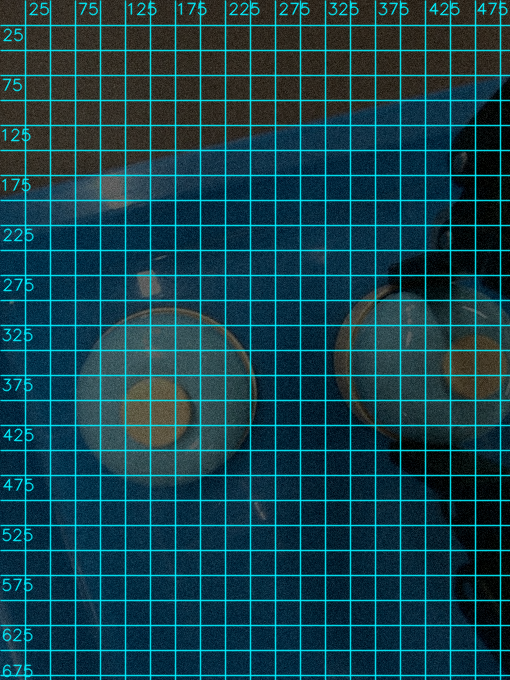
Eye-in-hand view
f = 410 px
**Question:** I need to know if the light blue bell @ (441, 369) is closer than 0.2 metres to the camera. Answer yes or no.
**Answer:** Yes

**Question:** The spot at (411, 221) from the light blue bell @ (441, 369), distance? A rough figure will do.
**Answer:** 0.07 metres

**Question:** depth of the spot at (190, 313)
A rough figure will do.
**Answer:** 0.15 metres

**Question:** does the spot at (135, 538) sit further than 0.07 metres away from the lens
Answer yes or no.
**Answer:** Yes

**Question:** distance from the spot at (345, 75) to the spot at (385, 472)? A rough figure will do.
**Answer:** 0.17 metres

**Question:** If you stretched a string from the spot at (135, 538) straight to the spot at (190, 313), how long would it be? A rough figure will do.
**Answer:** 0.09 metres

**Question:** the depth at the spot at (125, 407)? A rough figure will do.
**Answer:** 0.12 metres

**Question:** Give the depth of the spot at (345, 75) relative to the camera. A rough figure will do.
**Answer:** 0.17 metres

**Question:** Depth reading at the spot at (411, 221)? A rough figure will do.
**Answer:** 0.17 metres

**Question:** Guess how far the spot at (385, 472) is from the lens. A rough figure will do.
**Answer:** 0.17 metres

